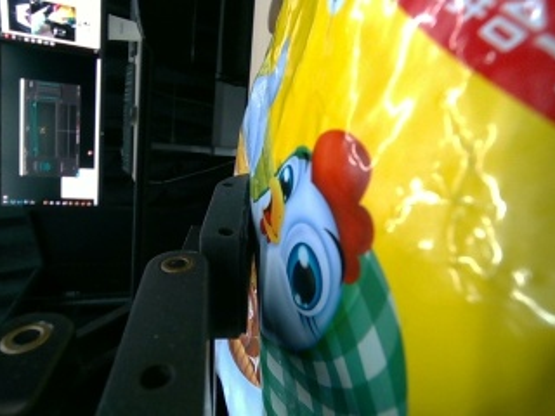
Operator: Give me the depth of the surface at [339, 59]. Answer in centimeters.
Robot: Around 6.9 centimeters
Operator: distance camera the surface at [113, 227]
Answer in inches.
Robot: Around 65.5 inches
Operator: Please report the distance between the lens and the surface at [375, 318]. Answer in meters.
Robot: Around 0.062 meters
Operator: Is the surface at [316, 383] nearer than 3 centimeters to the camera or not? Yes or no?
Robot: No
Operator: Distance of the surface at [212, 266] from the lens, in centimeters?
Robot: Around 9.5 centimeters
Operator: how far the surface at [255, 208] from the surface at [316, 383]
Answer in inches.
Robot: Around 1.9 inches
